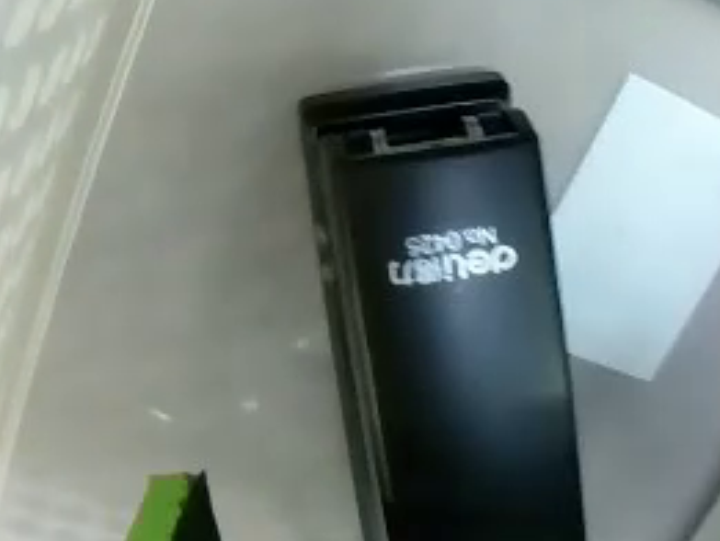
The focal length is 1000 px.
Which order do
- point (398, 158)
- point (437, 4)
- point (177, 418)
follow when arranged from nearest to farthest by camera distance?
1. point (398, 158)
2. point (437, 4)
3. point (177, 418)

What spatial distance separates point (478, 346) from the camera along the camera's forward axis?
0.122 meters

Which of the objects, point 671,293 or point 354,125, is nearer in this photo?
point 354,125

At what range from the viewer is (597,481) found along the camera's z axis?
0.641 feet

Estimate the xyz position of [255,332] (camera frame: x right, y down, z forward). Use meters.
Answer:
(-0.018, 0.011, 0.172)

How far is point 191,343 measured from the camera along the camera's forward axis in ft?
0.564

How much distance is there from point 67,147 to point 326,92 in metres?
0.041

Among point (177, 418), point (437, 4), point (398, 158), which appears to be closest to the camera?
point (398, 158)

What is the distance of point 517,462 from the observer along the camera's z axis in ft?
0.419

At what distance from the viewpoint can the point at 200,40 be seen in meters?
0.151

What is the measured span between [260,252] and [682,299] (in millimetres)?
78

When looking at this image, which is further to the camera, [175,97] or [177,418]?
[177,418]

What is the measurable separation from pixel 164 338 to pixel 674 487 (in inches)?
4.26

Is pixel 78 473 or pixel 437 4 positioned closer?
pixel 437 4

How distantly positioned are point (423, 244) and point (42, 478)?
10.1 centimetres

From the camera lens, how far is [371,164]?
0.373ft

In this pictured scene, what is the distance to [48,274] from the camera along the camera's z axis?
16.2 centimetres

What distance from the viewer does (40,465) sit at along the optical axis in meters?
0.179

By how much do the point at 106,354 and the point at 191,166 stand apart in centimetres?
3.8

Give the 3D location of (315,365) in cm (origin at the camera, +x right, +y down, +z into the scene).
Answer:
(-0.8, 1.7, 17.6)

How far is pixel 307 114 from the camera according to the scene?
139mm

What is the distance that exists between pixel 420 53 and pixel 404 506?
71 mm

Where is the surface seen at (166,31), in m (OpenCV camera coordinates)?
(-0.030, -0.036, 0.150)
